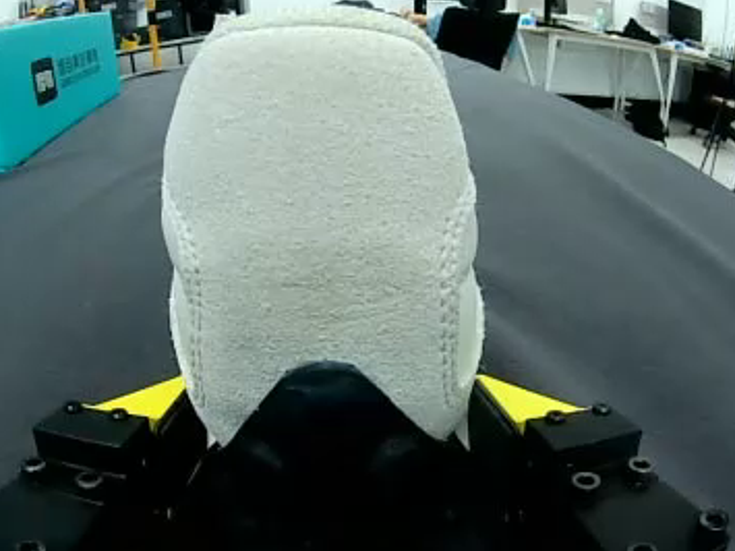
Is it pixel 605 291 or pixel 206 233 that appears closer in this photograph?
pixel 206 233

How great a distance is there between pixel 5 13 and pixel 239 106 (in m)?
4.010

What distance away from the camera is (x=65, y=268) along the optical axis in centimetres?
20.5

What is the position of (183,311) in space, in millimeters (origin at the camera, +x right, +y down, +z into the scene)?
(-36, 8, 80)

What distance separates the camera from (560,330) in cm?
17.0

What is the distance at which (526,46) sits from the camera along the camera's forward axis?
2.800 meters

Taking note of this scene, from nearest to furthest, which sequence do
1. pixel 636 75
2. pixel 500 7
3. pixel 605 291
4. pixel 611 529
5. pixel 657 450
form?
1. pixel 611 529
2. pixel 657 450
3. pixel 605 291
4. pixel 500 7
5. pixel 636 75

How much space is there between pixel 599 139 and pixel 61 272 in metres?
0.456

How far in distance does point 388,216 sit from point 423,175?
1.0cm

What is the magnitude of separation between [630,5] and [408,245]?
14.684ft

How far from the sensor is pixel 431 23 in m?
2.289

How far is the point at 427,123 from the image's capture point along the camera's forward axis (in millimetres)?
77

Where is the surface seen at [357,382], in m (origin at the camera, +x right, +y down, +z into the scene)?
(-0.002, 0.020, 0.079)

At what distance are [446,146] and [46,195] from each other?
351 millimetres

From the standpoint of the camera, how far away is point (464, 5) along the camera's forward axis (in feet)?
6.248

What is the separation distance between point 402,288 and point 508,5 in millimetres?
3651

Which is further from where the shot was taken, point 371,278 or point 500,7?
point 500,7

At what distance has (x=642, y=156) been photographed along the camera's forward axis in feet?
1.119

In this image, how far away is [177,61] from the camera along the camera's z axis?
9.293ft

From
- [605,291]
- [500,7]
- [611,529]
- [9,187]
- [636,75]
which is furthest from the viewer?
[636,75]

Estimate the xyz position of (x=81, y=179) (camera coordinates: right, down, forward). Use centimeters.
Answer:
(-24.5, -7.6, 31.1)

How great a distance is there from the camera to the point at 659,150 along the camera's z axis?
14.10 inches
